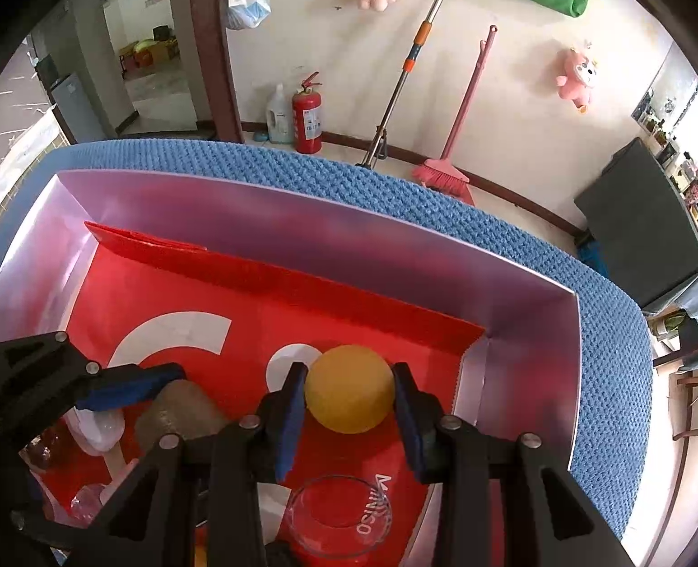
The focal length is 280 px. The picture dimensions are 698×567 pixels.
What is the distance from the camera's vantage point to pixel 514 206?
3.992ft

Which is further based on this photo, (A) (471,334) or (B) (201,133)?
(B) (201,133)

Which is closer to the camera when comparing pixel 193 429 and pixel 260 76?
pixel 193 429

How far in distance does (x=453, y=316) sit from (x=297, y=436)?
0.082 m

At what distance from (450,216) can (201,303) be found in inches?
6.62

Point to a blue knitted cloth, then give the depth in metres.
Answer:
(393, 186), 0.188 metres

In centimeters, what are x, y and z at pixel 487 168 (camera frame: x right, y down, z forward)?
(65.4, -55.4, 111.6)

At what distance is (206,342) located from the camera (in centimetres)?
12.9

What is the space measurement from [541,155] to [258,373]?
1.346 m

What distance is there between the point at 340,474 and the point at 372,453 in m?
0.019

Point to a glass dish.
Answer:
(339, 515)

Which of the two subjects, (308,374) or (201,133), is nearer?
(308,374)

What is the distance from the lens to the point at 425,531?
92 mm

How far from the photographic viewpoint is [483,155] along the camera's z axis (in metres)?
1.058

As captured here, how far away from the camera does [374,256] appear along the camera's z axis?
0.101m

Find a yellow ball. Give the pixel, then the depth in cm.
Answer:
(348, 389), 10.6 cm

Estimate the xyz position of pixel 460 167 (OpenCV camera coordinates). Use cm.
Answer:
(53.3, -56.5, 117.8)

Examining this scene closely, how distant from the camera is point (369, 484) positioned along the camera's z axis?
10.4cm

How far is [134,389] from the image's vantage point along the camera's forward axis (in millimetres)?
89

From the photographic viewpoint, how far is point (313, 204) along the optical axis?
8.8 centimetres
